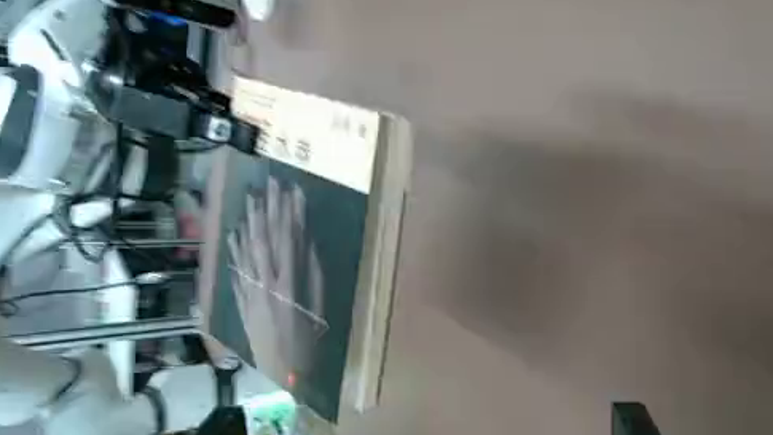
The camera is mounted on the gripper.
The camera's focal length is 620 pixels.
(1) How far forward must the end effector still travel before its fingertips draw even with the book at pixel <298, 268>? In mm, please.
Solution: Looks like 274 mm.
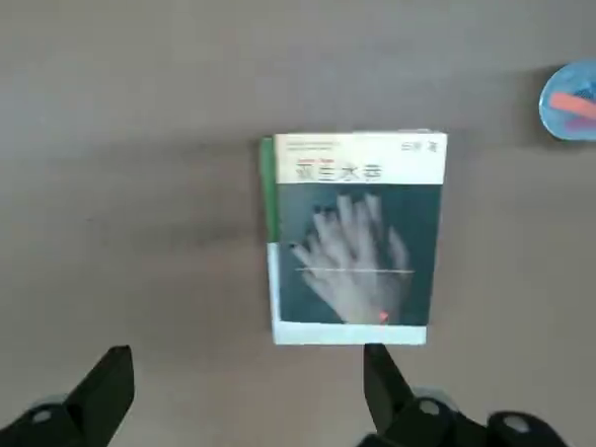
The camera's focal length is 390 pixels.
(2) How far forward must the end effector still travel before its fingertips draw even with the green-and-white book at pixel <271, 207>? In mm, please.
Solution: Looks like 277 mm.
